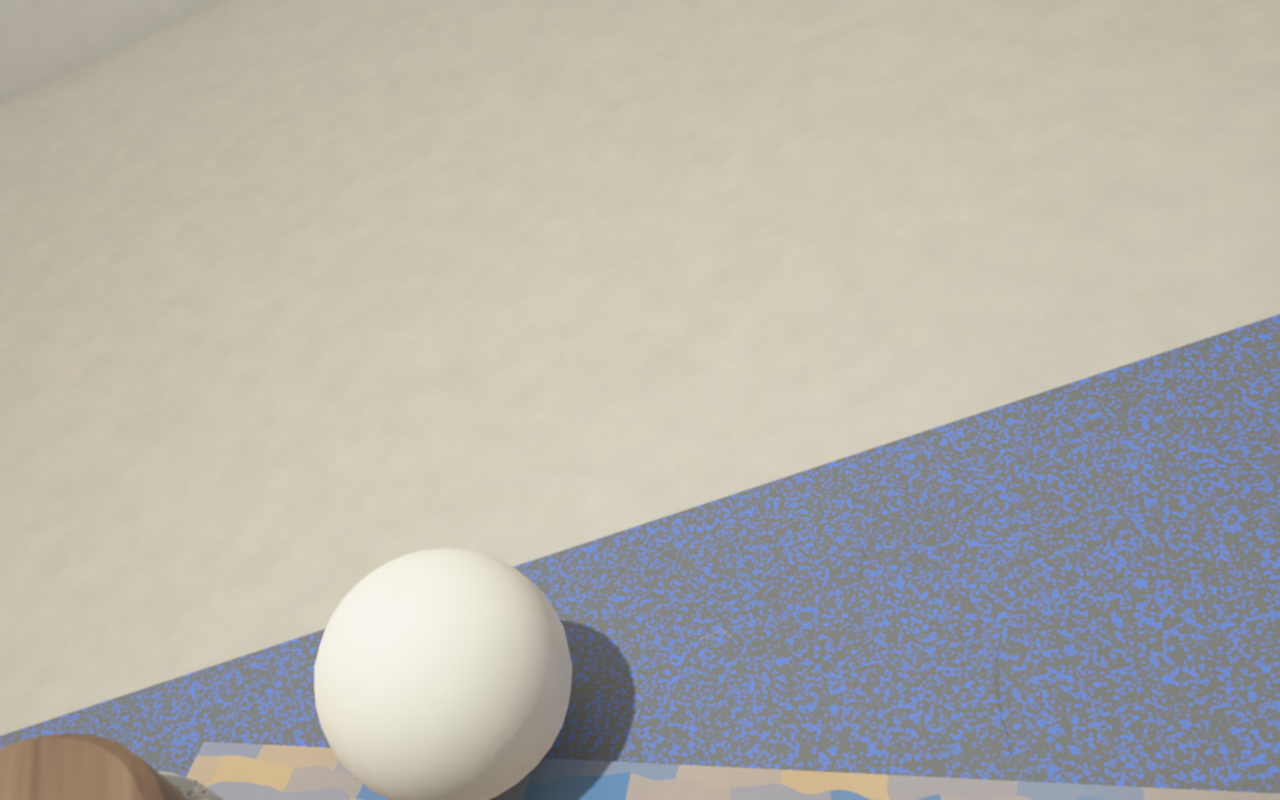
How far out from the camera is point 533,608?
31.0 cm

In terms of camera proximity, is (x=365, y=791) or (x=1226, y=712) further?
(x=365, y=791)

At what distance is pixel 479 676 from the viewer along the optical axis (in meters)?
0.291

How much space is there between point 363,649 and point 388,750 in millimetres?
25

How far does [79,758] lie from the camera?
7.33 inches

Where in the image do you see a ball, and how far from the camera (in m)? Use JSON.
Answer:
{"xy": [442, 677], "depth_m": 0.289}

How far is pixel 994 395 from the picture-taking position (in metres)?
1.308

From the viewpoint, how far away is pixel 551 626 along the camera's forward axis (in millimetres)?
313

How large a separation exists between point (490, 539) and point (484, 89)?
3.668ft

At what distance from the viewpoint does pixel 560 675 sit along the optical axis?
0.310 m

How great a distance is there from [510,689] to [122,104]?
2.919 meters

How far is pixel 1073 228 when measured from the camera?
1.448 metres

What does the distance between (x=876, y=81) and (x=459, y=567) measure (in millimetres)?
1644

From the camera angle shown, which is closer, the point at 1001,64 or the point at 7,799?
the point at 7,799

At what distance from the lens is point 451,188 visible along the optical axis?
6.670 ft

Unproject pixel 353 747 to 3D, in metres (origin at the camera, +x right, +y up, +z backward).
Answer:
(-0.070, -0.084, -0.296)

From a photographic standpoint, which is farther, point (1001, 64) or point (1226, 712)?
point (1001, 64)

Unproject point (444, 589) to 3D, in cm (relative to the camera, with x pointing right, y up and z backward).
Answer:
(-4.8, -4.7, -30.1)
